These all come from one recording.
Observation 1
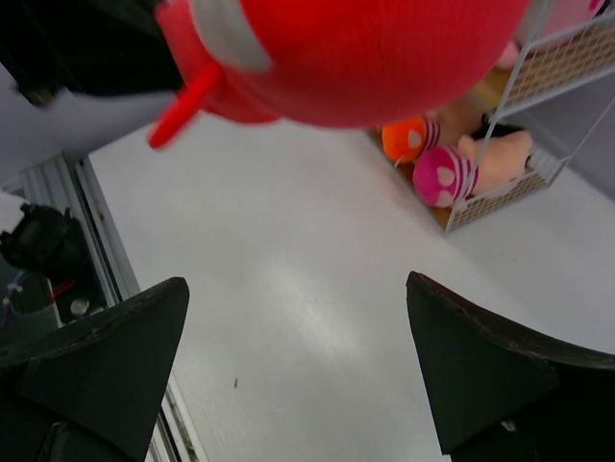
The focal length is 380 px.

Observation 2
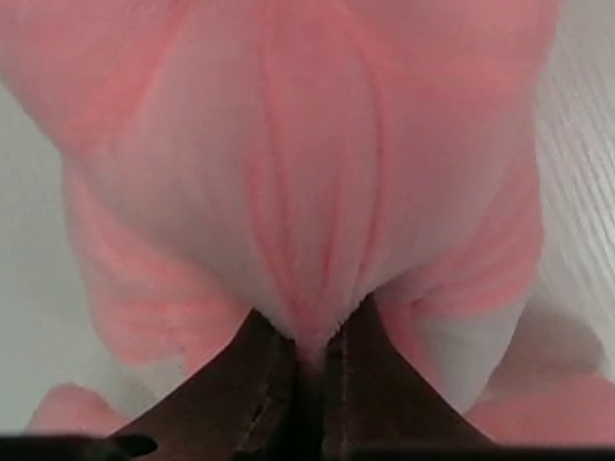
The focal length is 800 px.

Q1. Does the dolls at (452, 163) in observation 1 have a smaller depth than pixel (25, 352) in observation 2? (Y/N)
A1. N

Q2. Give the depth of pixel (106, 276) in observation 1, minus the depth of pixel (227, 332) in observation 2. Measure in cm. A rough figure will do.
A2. 49 centimetres

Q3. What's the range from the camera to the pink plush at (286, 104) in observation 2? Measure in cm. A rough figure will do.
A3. 11 centimetres

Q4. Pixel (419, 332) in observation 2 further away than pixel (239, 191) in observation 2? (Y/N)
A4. Y

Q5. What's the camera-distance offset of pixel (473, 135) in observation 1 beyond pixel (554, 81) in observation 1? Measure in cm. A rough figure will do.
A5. 18 centimetres

